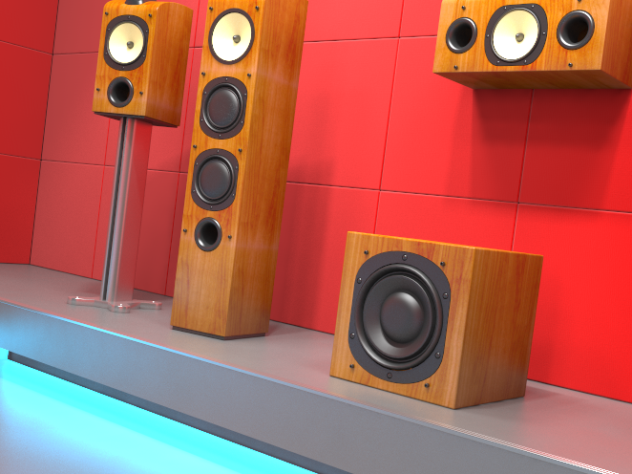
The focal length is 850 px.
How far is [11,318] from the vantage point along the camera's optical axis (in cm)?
269

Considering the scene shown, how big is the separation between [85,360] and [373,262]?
94 cm

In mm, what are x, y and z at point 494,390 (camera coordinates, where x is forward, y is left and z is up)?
(1983, -421, -362)

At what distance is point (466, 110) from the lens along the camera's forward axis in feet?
8.48

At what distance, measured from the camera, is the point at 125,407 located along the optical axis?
254 cm

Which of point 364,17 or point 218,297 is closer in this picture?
point 218,297

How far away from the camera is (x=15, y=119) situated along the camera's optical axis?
155 inches

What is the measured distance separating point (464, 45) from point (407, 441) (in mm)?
1214

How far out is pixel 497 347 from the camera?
6.47 feet

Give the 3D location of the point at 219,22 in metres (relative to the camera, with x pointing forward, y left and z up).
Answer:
(2.50, 0.28, 0.63)

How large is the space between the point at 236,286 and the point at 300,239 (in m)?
0.57

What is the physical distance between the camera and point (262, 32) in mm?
2427

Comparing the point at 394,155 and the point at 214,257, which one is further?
the point at 394,155

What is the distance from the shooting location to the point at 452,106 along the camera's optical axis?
2618mm

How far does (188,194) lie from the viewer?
2.53 m

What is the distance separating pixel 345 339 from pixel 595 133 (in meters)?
0.92

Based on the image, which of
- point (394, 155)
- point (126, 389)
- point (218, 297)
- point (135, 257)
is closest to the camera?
point (126, 389)

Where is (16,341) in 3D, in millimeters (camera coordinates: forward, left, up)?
(2660, 933, -327)

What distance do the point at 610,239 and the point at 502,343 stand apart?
1.68 feet

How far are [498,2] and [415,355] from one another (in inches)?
39.4

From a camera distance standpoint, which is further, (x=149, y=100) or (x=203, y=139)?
(x=149, y=100)

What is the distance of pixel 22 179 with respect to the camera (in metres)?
4.00

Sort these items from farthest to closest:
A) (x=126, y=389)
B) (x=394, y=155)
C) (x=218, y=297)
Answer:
(x=394, y=155)
(x=218, y=297)
(x=126, y=389)
